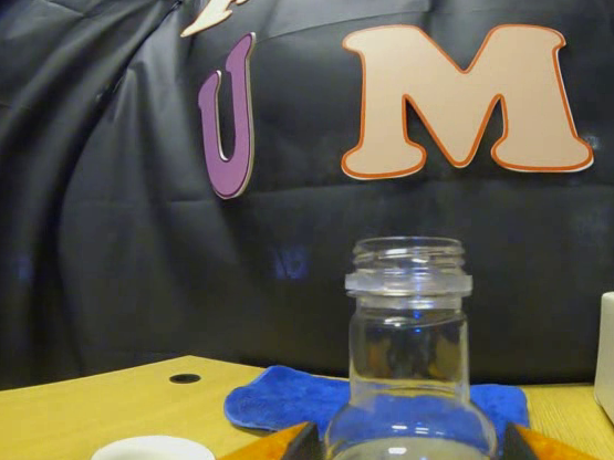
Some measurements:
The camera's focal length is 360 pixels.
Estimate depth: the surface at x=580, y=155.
Around 394 millimeters

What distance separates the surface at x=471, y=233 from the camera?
Around 464 millimeters

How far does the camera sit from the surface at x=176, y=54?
Around 874 millimeters

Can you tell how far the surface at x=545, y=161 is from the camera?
Around 418 millimeters

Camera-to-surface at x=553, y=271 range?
Around 404 millimeters

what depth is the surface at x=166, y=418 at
Around 404 millimeters

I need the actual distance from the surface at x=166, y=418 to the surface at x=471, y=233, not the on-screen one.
Around 531 millimeters

